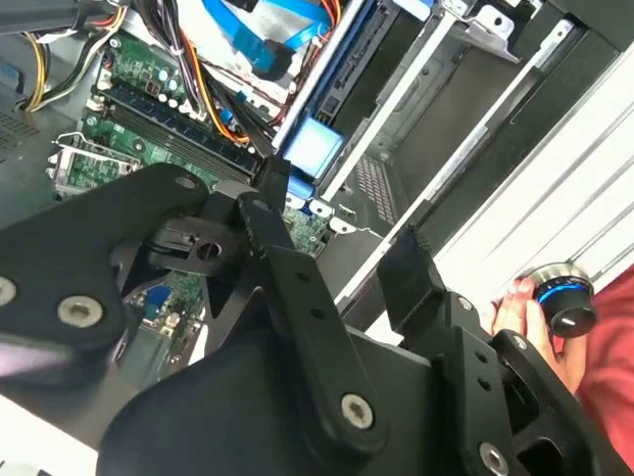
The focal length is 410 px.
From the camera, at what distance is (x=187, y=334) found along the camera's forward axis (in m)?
0.434

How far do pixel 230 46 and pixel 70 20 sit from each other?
0.118 m

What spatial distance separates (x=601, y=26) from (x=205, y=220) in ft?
0.571

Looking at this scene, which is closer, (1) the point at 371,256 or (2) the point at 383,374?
(2) the point at 383,374

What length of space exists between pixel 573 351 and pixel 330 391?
0.485m

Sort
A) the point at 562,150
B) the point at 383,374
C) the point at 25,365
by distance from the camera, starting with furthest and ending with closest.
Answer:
1. the point at 562,150
2. the point at 383,374
3. the point at 25,365

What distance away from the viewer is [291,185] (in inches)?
8.48

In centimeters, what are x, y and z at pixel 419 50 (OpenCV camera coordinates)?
(4.8, -8.8, 18.8)

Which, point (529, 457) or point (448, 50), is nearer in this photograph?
point (529, 457)

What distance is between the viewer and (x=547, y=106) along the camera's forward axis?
17.7 cm

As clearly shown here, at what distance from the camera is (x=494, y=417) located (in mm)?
74

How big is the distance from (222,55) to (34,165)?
178 millimetres

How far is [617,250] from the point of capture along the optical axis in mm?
420

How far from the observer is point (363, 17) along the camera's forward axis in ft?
0.610

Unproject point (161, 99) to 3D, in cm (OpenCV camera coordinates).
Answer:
(-12.6, -11.3, 32.7)

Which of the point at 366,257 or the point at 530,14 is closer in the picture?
the point at 530,14

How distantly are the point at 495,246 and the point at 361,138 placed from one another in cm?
27.8

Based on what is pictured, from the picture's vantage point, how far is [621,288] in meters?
0.551

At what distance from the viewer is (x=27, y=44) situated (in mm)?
328

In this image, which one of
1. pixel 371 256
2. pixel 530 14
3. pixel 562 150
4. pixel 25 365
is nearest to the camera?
pixel 25 365

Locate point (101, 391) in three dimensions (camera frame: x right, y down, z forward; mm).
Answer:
(-32, 23, 60)

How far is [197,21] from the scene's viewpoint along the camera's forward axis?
12.67 inches

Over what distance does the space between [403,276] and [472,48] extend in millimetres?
248
